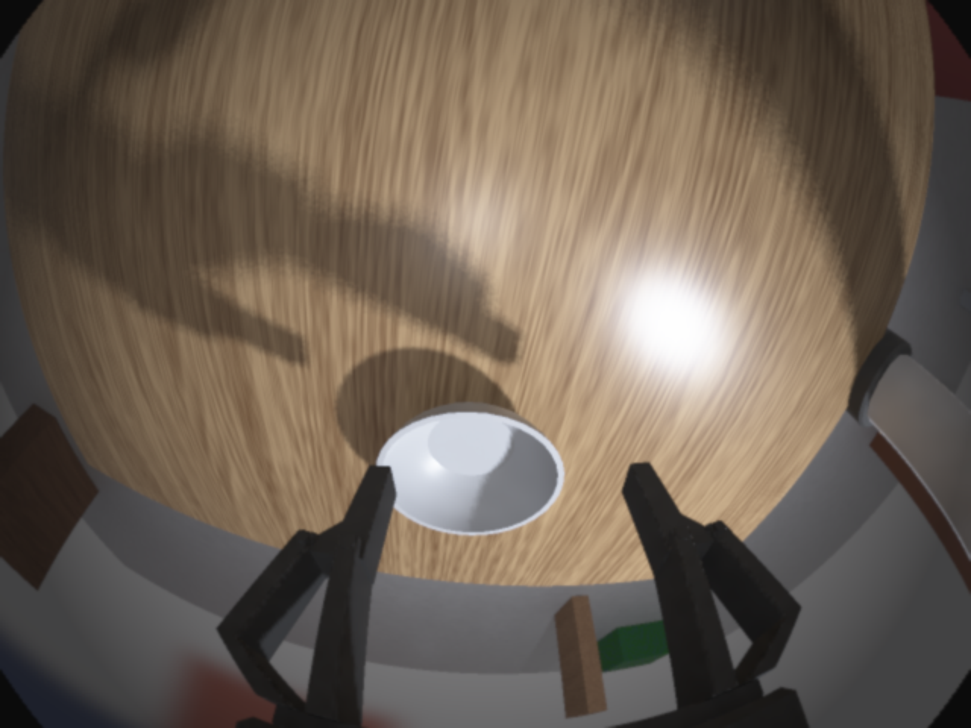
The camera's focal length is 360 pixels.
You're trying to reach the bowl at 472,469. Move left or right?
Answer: left
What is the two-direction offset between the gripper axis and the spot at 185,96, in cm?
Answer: left: 15.8 centimeters; up: 17.5 centimeters
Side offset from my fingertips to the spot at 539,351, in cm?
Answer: right: 1.6 centimeters
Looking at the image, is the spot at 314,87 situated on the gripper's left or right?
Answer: left
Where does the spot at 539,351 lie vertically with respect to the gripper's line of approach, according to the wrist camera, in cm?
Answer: up: 2.9 centimeters
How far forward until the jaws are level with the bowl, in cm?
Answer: about 6.1 centimeters
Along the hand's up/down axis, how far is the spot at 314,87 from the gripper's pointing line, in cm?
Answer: up: 15.5 centimeters
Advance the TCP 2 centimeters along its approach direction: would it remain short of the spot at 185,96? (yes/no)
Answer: yes
